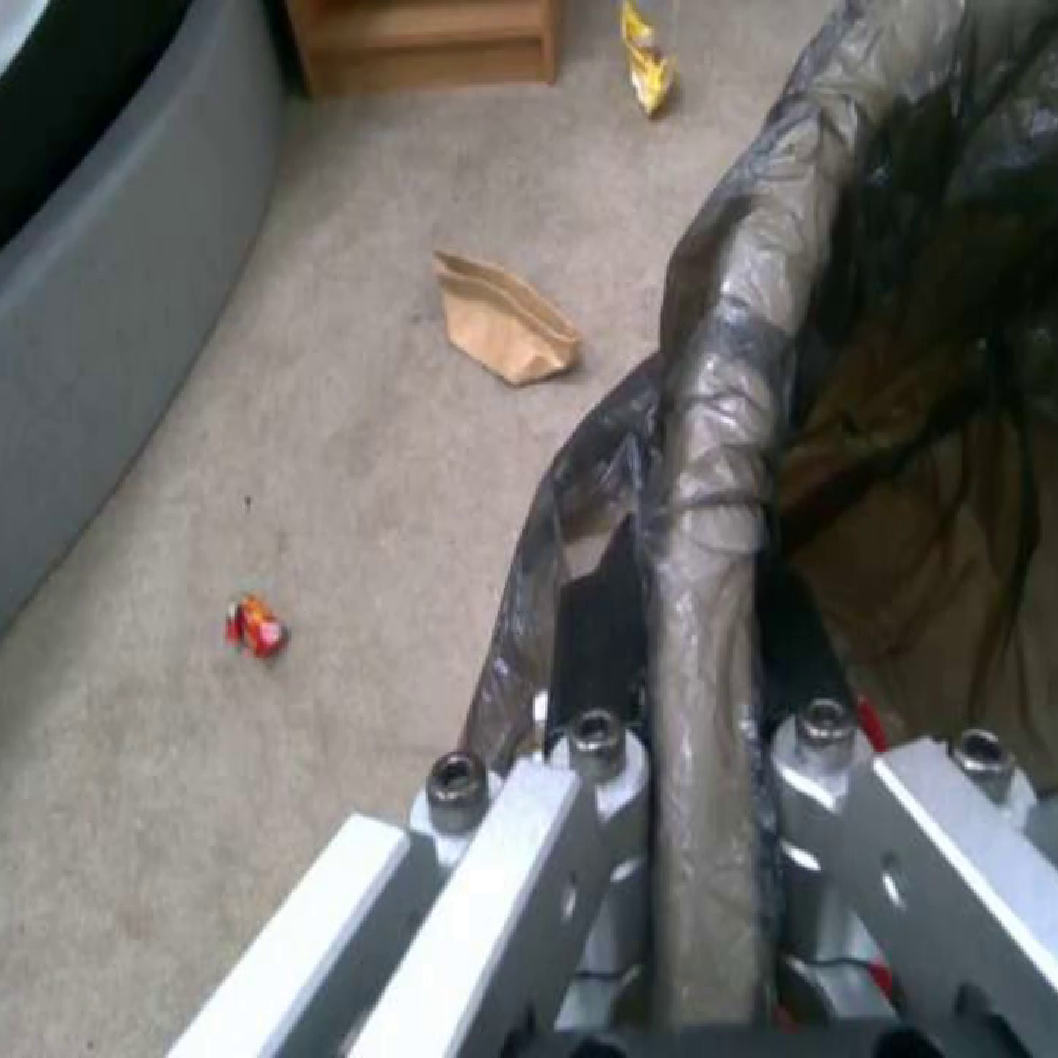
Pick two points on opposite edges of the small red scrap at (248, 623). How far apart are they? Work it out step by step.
True span ~ 5.5 cm
Endpoints: (231, 604), (274, 654)
Apparent span = sqrt((274 - 231)**2 + (654 - 604)**2) = 66 px
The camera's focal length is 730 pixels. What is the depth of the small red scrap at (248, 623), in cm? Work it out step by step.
Distance = focal length * true span / apparent span = 730 * 5.5 / 66 = 60.8 cm
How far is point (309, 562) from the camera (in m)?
0.689
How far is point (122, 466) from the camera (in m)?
0.731
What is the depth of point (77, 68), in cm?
69.0
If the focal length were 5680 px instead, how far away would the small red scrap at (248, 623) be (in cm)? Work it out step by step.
Distance = focal length * true span / apparent span = 5680 * 5.5 / 66 = 473.3 cm
